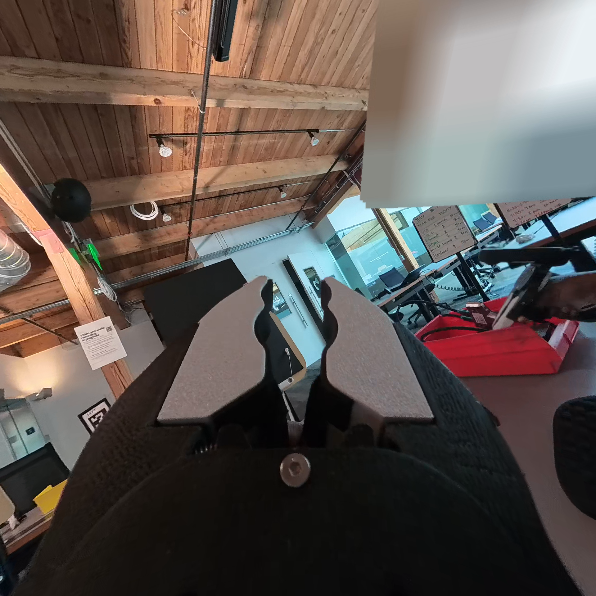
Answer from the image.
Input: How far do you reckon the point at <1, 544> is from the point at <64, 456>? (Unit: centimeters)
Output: distance from the point at <1, 544> to the point at <64, 456> is roughly 559.1 centimeters
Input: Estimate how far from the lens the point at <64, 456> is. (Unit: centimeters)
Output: The point at <64, 456> lies at roughly 487.8 centimeters from the camera.
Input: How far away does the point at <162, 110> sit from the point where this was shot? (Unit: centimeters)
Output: The range from the camera to the point at <162, 110> is 249.0 centimeters.
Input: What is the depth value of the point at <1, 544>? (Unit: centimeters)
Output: The range from the camera to the point at <1, 544> is 98.0 centimeters.
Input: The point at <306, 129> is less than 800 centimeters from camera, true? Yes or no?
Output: Yes
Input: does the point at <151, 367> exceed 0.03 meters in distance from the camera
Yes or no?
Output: Yes
